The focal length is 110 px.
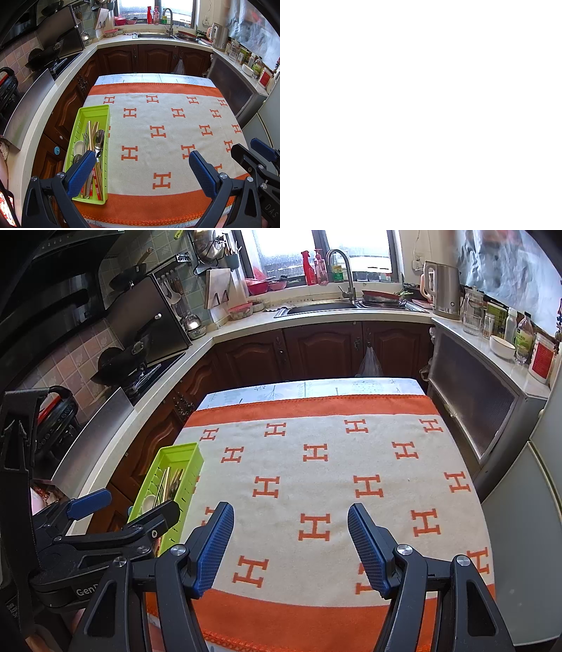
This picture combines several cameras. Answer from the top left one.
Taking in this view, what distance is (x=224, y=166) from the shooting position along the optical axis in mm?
249

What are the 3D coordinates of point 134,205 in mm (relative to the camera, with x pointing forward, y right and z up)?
(206, -14, -225)

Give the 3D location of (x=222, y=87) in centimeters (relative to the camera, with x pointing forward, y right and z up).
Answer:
(76.6, 72.8, 24.2)

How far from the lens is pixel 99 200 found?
0.21m

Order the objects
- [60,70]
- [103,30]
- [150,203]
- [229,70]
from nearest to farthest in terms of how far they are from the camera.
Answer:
[150,203] < [60,70] < [229,70] < [103,30]

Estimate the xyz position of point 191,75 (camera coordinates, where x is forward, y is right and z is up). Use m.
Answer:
(1.038, 0.537, 0.415)

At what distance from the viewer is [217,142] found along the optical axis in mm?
306

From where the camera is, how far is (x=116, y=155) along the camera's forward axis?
0.30 m

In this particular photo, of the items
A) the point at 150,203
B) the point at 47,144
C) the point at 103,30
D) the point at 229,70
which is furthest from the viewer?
the point at 103,30

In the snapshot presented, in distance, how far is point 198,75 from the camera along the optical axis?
103.8cm

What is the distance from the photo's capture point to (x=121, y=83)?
0.52 m

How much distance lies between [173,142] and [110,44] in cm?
90.2

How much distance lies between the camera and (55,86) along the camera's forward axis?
388 millimetres

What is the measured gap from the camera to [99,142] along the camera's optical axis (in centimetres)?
29.4

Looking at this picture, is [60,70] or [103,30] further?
[103,30]

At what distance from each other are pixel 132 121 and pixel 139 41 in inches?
29.90

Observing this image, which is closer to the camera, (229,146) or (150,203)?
(150,203)

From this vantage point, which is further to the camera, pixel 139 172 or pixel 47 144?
pixel 47 144

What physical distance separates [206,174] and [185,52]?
3.504 feet

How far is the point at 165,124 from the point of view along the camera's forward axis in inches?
14.27

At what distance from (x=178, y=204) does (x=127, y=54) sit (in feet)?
3.41

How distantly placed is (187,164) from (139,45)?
92.6 cm

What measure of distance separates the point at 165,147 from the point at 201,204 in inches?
8.06
